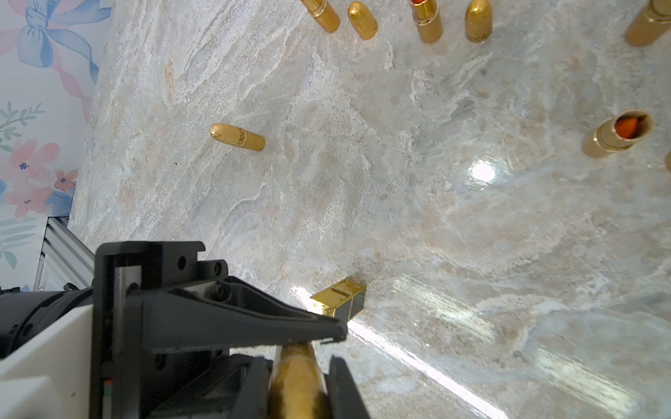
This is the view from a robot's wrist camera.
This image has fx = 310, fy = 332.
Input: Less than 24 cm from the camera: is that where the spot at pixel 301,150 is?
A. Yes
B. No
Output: B
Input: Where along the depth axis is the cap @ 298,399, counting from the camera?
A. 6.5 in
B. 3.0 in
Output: B
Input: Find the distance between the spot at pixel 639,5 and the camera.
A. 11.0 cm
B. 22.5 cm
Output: B
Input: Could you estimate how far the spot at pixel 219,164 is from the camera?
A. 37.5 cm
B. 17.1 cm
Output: A
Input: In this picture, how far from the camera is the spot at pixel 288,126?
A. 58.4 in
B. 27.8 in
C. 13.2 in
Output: C
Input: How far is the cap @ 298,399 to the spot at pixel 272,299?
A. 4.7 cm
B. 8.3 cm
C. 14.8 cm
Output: B
